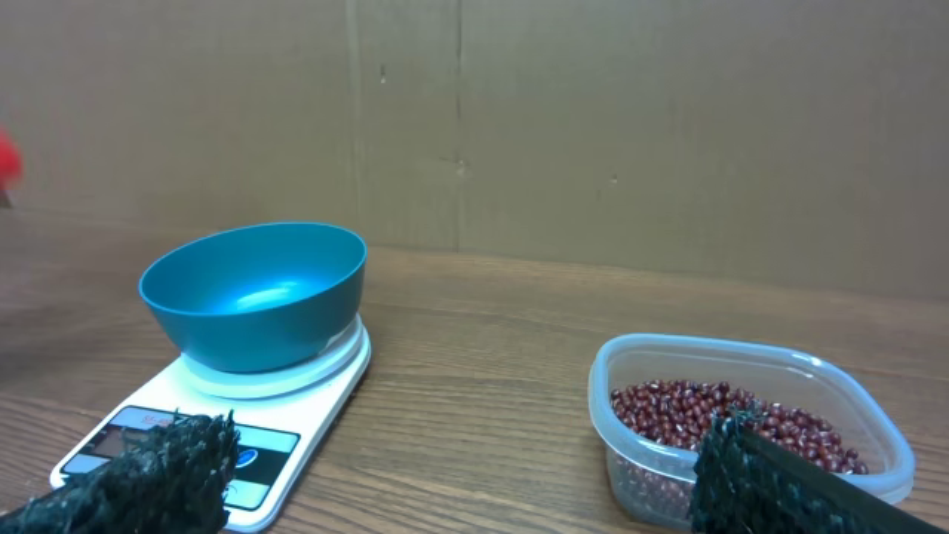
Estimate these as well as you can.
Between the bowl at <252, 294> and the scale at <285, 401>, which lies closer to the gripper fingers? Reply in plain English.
It's the scale that's closer.

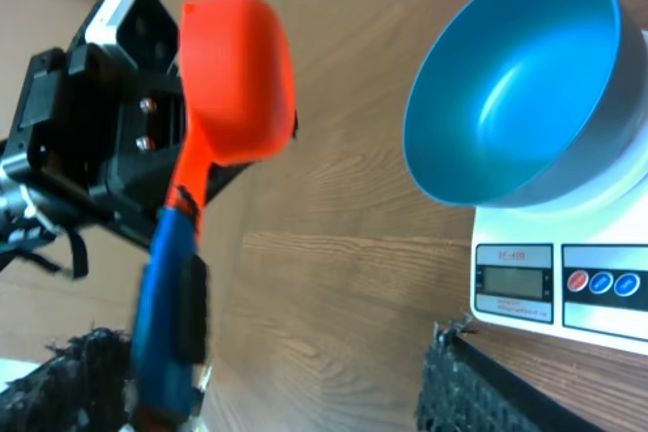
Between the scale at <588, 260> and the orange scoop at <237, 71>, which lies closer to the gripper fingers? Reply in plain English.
It's the orange scoop that's closer.

